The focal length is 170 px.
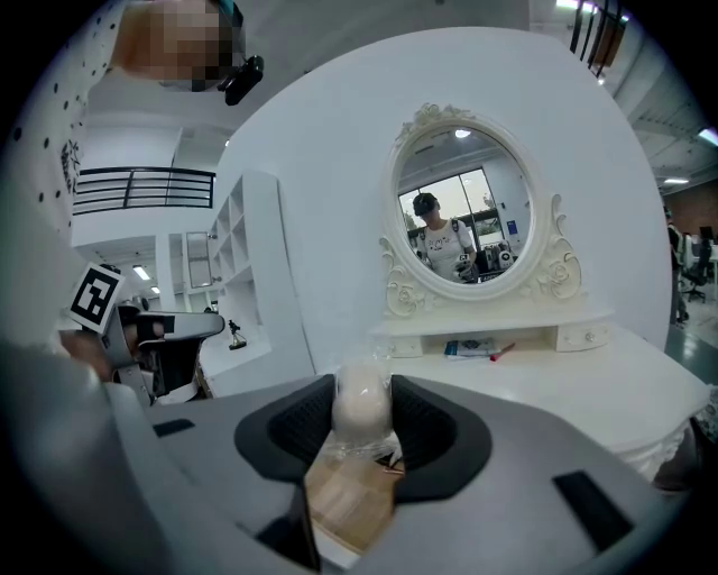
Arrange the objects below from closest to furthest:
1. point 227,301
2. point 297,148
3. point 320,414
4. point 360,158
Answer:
1. point 320,414
2. point 360,158
3. point 297,148
4. point 227,301

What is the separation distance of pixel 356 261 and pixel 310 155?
2.353 feet

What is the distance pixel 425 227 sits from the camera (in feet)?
1.851

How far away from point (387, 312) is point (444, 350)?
10.12 inches

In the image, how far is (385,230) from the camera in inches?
24.08

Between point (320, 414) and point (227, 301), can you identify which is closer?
point (320, 414)

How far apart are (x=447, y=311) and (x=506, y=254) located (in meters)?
0.272

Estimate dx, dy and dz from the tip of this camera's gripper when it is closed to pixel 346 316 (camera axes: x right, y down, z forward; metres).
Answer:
(-0.069, 0.079, 0.738)

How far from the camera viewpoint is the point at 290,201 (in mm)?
974

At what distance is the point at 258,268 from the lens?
0.883 metres

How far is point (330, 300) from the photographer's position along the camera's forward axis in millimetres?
891

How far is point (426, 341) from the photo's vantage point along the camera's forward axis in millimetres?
509

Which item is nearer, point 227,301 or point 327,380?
point 327,380

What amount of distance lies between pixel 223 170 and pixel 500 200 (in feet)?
10.909

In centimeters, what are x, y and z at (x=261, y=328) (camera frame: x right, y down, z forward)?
(-89.2, 34.6, 137.9)

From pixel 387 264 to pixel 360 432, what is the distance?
588 millimetres

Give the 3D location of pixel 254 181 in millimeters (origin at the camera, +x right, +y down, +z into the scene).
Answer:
(-692, -703, 879)

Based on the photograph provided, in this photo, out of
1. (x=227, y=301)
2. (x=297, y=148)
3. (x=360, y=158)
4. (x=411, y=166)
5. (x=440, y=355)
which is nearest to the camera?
(x=440, y=355)

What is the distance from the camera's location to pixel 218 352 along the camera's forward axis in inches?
39.30

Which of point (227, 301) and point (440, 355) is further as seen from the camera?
point (227, 301)

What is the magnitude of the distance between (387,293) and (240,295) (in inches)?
53.51

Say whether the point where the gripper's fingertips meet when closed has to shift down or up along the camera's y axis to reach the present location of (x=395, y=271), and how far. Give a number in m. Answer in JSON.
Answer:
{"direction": "up", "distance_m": 0.122}

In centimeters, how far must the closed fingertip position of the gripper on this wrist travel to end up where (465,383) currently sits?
36.5

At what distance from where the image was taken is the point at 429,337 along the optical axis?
0.514 m

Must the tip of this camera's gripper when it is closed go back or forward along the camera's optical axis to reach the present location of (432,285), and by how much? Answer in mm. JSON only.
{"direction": "forward", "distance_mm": 435}

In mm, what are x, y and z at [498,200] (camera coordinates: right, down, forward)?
(447, -291, 424)

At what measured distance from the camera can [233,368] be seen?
0.693m
